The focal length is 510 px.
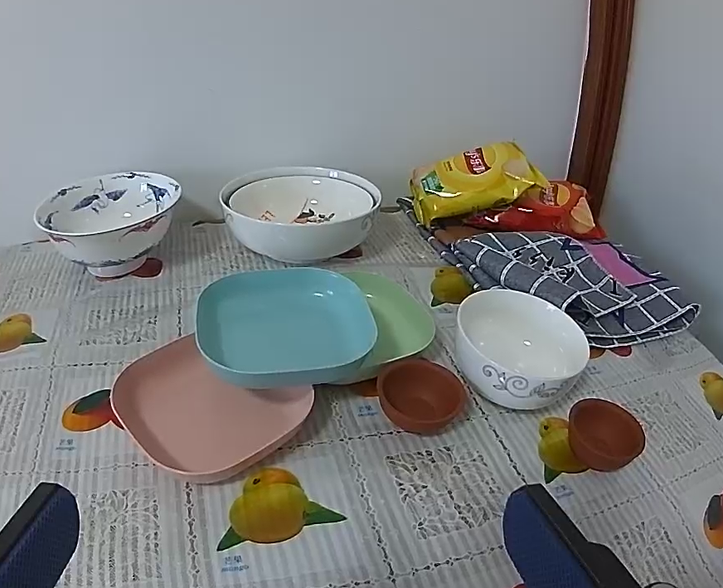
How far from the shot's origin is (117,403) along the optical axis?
351 mm

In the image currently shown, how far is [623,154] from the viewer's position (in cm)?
77.9

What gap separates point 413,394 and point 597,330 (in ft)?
0.759

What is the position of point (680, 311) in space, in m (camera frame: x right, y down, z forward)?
(0.375, 0.011, 0.514)

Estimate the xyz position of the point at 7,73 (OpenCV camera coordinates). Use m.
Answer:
(-0.442, -0.303, 0.499)

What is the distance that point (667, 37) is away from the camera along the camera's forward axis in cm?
62.5

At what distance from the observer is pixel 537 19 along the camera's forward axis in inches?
27.60

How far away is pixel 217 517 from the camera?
1.015ft

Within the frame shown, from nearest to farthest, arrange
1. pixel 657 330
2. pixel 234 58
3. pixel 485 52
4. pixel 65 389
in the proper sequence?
pixel 65 389 < pixel 657 330 < pixel 234 58 < pixel 485 52

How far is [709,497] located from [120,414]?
0.499m

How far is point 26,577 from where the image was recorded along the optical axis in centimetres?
7.0

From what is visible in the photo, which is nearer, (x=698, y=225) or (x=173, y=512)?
(x=173, y=512)

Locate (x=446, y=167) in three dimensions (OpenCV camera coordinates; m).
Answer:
(0.120, -0.177, 0.692)

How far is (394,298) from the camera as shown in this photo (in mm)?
517

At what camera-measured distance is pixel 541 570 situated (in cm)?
9.1

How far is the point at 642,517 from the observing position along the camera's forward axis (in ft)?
1.086

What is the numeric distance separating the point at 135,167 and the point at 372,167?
341 mm

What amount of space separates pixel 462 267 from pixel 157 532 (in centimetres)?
43.8

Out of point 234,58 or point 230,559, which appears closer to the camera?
point 230,559

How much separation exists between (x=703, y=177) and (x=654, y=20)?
0.264 meters

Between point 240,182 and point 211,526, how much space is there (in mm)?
457

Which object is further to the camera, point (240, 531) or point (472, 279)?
point (472, 279)

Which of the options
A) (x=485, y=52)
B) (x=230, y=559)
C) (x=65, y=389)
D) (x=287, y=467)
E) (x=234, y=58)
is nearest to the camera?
(x=230, y=559)
